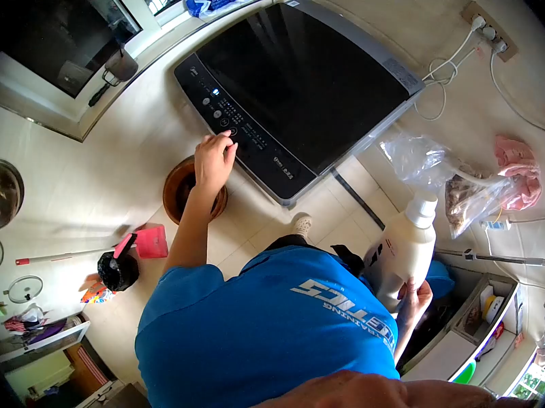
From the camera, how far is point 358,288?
0.282 m

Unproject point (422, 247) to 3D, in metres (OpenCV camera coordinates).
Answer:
(0.265, 0.075, 0.296)

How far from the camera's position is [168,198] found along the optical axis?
1.224 m

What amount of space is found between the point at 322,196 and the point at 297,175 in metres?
0.922

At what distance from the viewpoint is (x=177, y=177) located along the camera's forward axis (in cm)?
117.4

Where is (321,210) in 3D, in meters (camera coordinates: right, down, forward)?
(0.305, 0.043, 1.288)

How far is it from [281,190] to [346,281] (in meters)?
0.230

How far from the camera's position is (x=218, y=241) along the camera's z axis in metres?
1.367

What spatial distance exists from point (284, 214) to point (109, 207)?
1084 mm

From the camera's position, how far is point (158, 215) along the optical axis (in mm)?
1305

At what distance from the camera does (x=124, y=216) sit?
42.48 inches

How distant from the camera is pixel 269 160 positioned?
1.451ft

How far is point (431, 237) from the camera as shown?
30.1cm

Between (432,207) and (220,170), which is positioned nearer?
(432,207)

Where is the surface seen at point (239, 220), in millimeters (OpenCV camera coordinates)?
(-218, 107, 1385)

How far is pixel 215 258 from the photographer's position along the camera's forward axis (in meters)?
1.369

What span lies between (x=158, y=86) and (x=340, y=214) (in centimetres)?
121.7

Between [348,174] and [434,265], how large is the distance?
87.2 centimetres

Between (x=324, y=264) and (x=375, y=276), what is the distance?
0.217 meters
